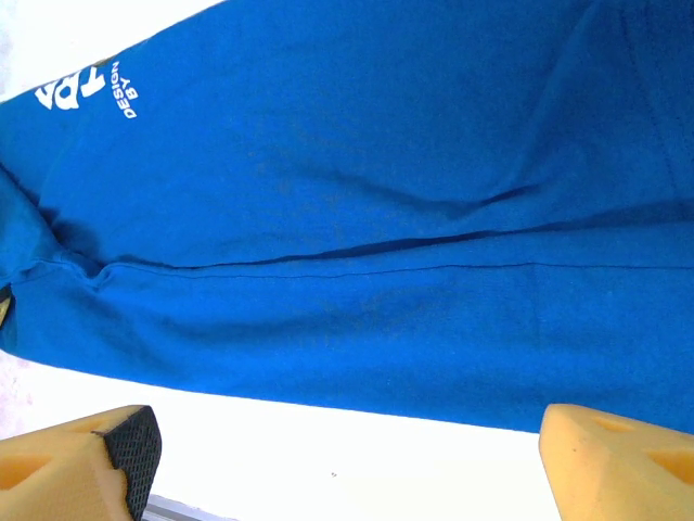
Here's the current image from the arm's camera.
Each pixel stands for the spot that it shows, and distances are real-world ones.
[request] Tell me the distance between point (87,335) and point (479,132). Tell me briefly.
[reply] Roughly 32.1 centimetres.
[request] Tell me if point (472,388) is nearer to the camera than 9 centimetres. Reply YES or NO.
[reply] NO
[request] how far point (203,109) from point (472,388)
Answer in a sentence.
[reply] I'd say 21.1 centimetres.
[request] depth from camera for point (87,335)
Tell me briefly.
[reply] Roughly 33.2 centimetres.
